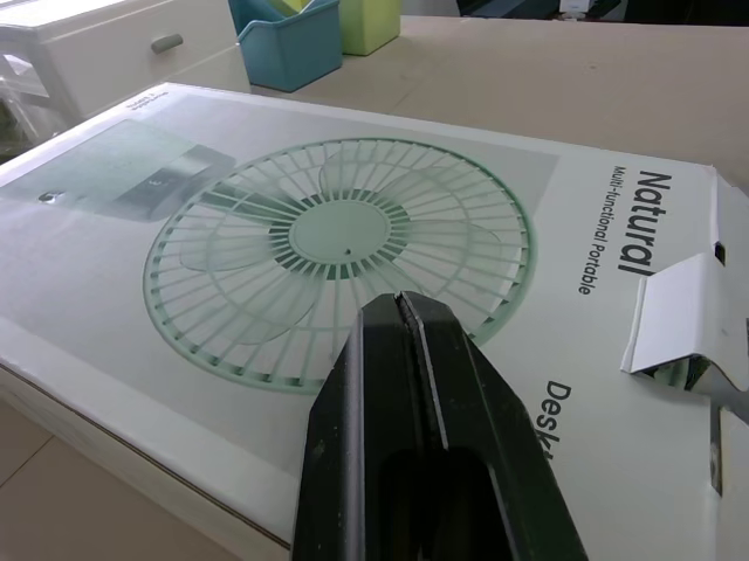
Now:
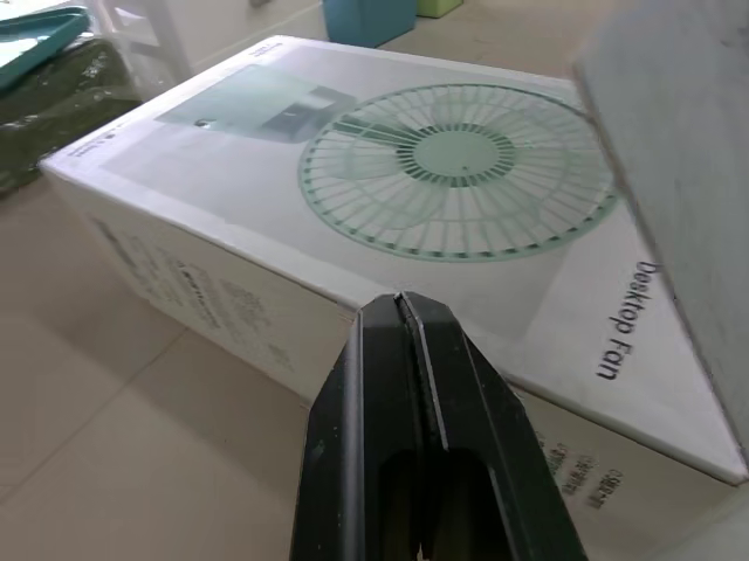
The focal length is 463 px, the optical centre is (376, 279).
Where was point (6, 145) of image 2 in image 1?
out of view
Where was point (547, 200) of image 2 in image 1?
[441, 293]
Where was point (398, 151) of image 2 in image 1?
[272, 230]
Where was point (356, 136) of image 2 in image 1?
[227, 210]
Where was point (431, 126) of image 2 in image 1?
[316, 195]
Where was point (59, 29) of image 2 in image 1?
out of view
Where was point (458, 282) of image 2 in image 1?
hidden
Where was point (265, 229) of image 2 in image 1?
[83, 350]
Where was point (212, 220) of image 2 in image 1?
[19, 337]
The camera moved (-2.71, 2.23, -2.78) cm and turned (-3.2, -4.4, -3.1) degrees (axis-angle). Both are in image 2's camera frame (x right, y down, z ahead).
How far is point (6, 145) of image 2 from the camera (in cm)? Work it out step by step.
Match in image 1: out of view, so can't triangulate
Depth by eye ≈ 31.4 cm
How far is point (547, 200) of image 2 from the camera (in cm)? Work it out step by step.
Match in image 1: (441, 293)
Lens distortion: small
With the camera's turn undone = (441, 293) rotated by (3.2, 4.4, 3.1) degrees = (478, 272)
Disparity in y = 272 − 200 = 72 px
Pixels from centre = 272 − 279 = -7 px
Depth = (focal length × move down − pixels from centre × move ahead) ÷ disparity = (463 × 2.23 − (-7) × (-2.78)) ÷ 72 = (1032.49 − 19.46) ÷ 72 = 1013.03 ÷ 72 = 14.1 cm
